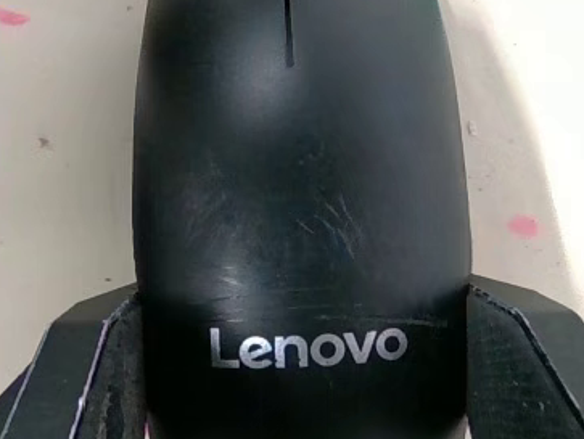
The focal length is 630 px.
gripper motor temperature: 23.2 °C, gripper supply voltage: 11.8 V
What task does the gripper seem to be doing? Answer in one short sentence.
It seems to be gripping or handling a black piece that looks like a computer mouse cover.
Of pixel (4, 235) and the mouse cover @ (293, 198), which is a longer way from the camera?
pixel (4, 235)
How far does pixel (267, 401) lie from the point of view of this shot (cm)?
8.0
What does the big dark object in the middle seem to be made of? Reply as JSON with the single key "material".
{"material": "plastic"}
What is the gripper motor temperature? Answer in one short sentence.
The gripper motor temperature is 23.2 °C.
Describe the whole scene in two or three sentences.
A smooth, dark, rounded object with silver lettering and some light scratches fills the middle of the view, with a dark gripper finger on either side of it. Behind it is a pale surface with a few pink marks and small dark specks.
